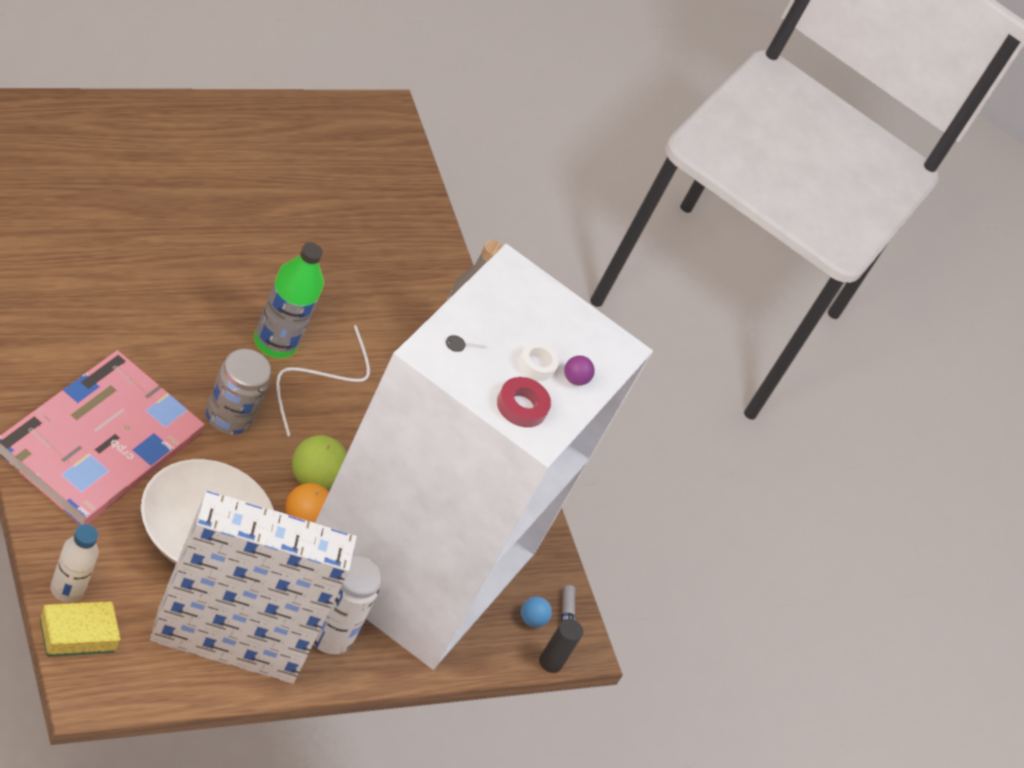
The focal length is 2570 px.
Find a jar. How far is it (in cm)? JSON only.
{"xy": [238, 391], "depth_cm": 358.0}
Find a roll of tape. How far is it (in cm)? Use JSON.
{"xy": [529, 393], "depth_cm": 322.1}
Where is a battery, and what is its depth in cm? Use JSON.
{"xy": [568, 602], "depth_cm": 364.6}
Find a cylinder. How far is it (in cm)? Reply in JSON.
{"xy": [561, 645], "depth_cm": 353.2}
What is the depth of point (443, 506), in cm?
331.7
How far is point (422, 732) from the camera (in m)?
4.37
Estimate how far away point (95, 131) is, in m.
3.93
